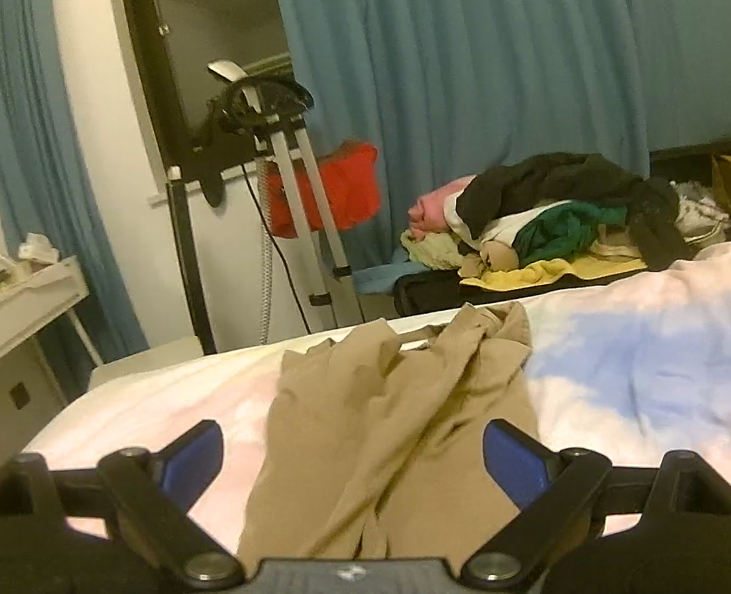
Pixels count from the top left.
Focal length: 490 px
Prompt: Can you tell if the bed near (704, 377) is more than 86 centimeters away from the camera?
Response: No

Prompt: Compute the depth of the khaki trousers near (384, 429) in camera coordinates.
Response: ~40 centimeters

Prompt: If I drew a straight line from the khaki trousers near (384, 429) to the bed near (704, 377), how long would it be?
Response: ~30 centimeters

Prompt: Depth reading at the spot at pixel (19, 320)?
Response: ~129 centimeters

